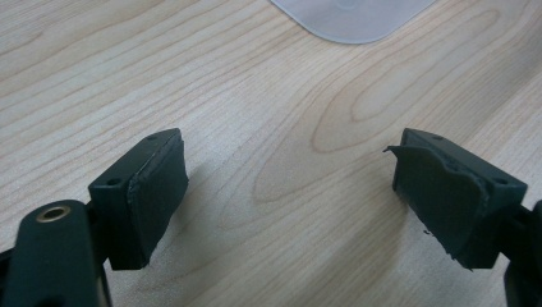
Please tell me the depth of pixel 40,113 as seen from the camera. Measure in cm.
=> 11.6
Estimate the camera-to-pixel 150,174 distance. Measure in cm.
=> 6.7
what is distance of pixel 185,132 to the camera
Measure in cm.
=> 11.2
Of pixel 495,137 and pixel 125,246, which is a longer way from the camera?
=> pixel 495,137
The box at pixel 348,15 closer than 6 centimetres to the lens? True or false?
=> False
